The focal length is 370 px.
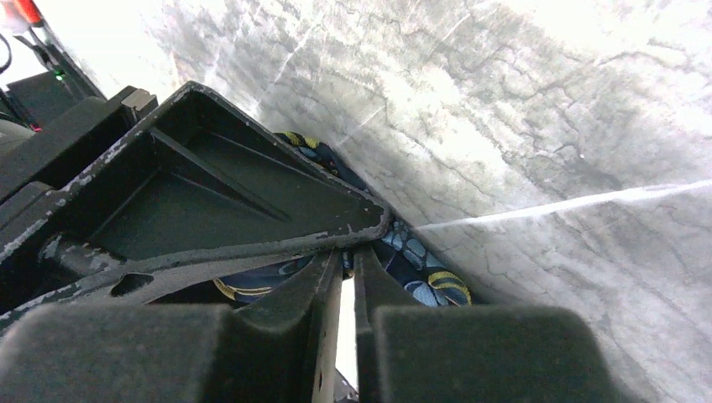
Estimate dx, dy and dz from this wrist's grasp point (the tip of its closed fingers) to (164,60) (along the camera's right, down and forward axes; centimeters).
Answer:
(-11.3, -10.2, 6.8)

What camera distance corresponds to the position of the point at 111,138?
0.12 meters

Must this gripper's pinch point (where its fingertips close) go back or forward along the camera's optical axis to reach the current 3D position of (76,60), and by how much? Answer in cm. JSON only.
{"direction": "forward", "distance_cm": 27.2}

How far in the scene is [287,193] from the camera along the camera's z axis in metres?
0.13

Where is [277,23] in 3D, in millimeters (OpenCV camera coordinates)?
(-29, -60, 123)

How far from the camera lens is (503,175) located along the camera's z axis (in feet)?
0.31

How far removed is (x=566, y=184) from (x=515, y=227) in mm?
21

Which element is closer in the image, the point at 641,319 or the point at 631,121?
the point at 631,121

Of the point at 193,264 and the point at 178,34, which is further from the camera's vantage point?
the point at 178,34

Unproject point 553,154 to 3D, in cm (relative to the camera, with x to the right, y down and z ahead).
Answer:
(4.3, -1.0, 8.1)

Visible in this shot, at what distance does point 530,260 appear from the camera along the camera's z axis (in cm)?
10.3

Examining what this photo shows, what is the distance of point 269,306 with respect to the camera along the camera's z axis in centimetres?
7.8

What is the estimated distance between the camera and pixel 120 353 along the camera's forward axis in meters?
0.03

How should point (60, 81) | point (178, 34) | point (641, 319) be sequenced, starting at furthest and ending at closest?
1. point (60, 81)
2. point (178, 34)
3. point (641, 319)

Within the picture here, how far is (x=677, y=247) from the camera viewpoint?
0.239 ft

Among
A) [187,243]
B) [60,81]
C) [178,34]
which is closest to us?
[187,243]

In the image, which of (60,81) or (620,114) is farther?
(60,81)

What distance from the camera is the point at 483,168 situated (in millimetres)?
96

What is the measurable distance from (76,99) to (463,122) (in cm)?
53.3

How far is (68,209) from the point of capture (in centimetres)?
9.4

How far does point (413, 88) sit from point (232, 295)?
9.5cm

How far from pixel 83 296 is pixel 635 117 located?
0.13 m

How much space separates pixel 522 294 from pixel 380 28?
8.8 cm

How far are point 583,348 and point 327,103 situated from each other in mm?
112

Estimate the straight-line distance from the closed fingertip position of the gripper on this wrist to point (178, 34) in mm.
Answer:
139

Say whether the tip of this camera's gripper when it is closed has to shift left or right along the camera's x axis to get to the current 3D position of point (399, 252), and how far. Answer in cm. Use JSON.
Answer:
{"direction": "right", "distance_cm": 1.9}

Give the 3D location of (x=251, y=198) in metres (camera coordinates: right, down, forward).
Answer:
(-0.036, 0.000, 0.119)
